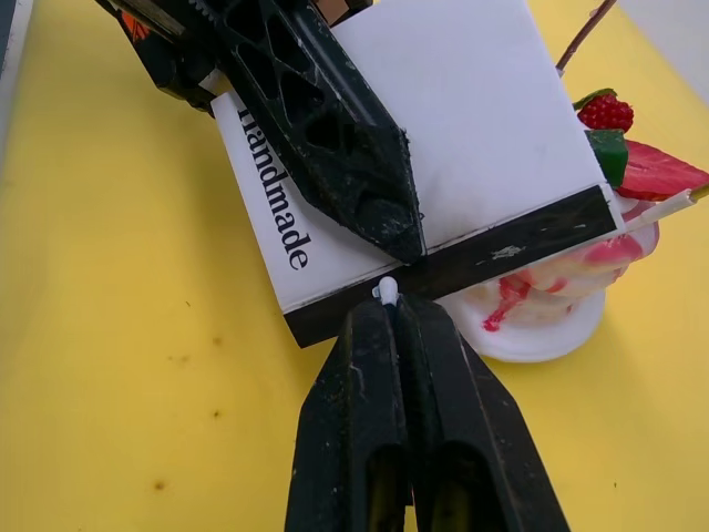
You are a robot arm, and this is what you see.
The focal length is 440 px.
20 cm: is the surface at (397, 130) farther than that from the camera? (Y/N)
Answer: N
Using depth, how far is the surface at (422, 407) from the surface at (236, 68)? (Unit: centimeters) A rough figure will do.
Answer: My estimate is 10 cm.
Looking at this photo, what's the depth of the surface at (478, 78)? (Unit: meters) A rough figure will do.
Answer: 0.10 m.
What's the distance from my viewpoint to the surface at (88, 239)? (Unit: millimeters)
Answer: 179 mm.
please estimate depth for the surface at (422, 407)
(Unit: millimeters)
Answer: Estimated at 65 mm.
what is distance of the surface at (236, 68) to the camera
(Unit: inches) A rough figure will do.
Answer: Close to 4 in.
